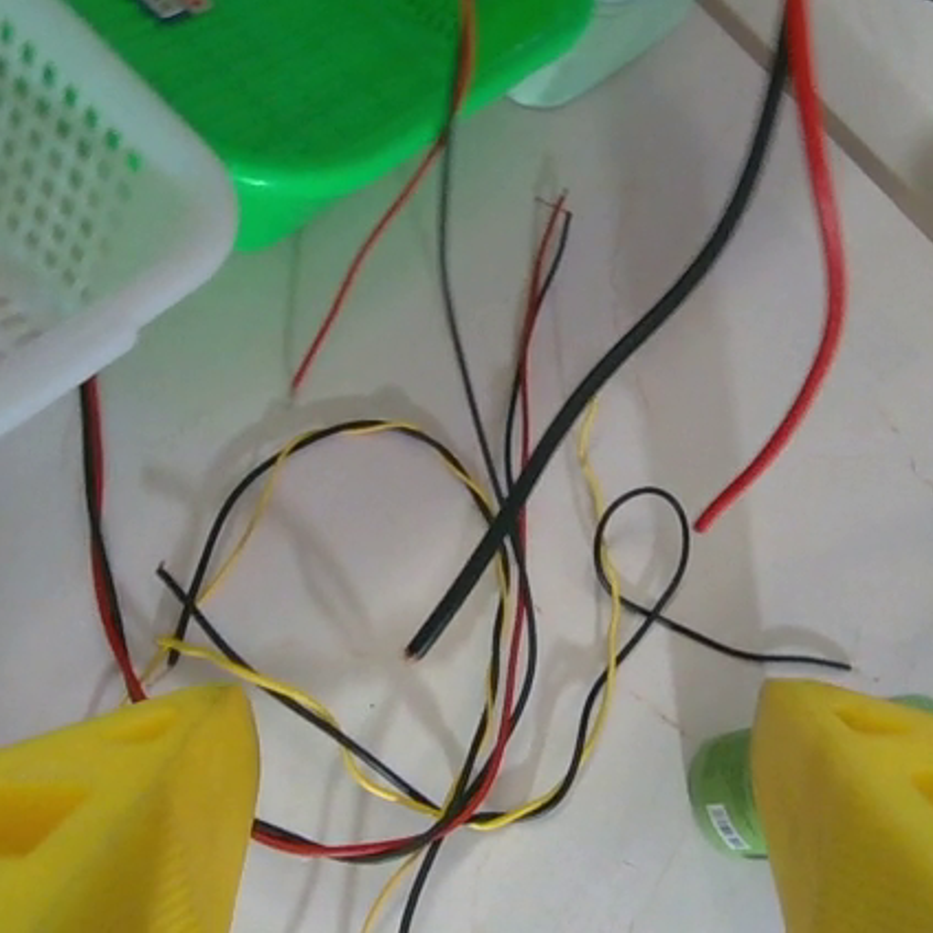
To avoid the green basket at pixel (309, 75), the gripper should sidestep right.
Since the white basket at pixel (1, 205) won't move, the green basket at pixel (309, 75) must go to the left in the image to meet it.
